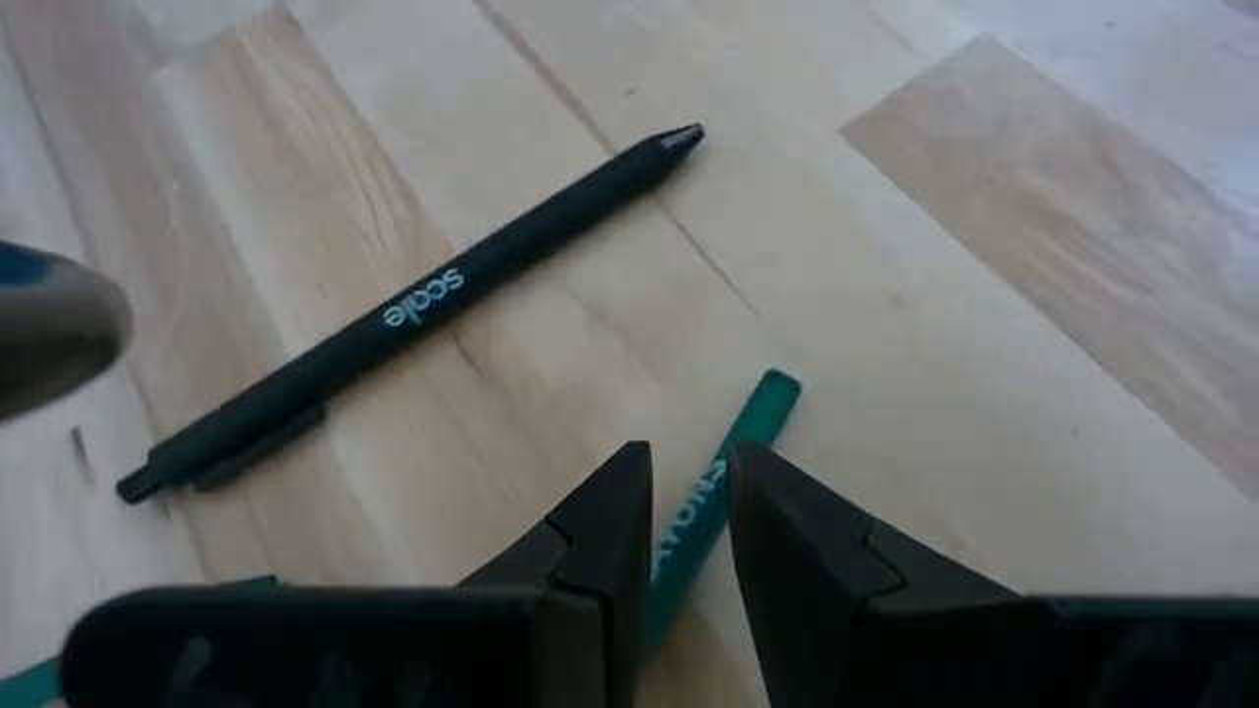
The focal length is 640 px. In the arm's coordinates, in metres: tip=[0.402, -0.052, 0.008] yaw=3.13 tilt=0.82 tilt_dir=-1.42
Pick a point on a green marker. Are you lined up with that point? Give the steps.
Green marker: at (693, 531)
Going straight down, the gripper lands at: (697, 485)
Gap right in the picture ≈ -0.001 m
Gap up in the picture ≈ -0.008 m
Picture right, in the arm's axes = (cos(yaw), sin(yaw)) = (cos(3.13), sin(3.13)) = (-1.000, 0.012)
Picture up, in the arm's axes = (-sin(yaw), cos(yaw)) = (-0.012, -1.000)
Move = gap right × picture right + gap up × picture up = -0.001 × (-1.000, 0.012) + (-0.008) × (-0.012, -1.000) = (0.001, 0.008) m
Goal = tip + move = (0.402, -0.052) + (0.001, 0.008) = (0.403, -0.044) m
Distance to move = √(0.001² + 0.008²) = 0.008 m
Lined up (within 0.02 m)? 0.008 < 0.02, so yes
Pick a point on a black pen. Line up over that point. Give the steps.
Black pen: at (264, 419)
Going straight down, the gripper lands at: (697, 485)
Gap right in the picture ≈ -0.089 m
Gap up in the picture ≈ 0.017 m
Picture right, in the arm's axes = (cos(yaw), sin(yaw)) = (cos(3.13), sin(3.13)) = (-1.000, 0.012)
Picture up, in the arm's axes = (-sin(yaw), cos(yaw)) = (-0.012, -1.000)
Move = gap right × picture right + gap up × picture up = -0.089 × (-1.000, 0.012) + 0.017 × (-0.012, -1.000) = (0.089, -0.018) m
Goal = tip + move = (0.402, -0.052) + (0.089, -0.018) = (0.491, -0.070) m
Distance to move = √(0.089² + (-0.018)²) = 0.091 m
Already lined up (within 0.02 m)? 0.091 ≥ 0.02, so no
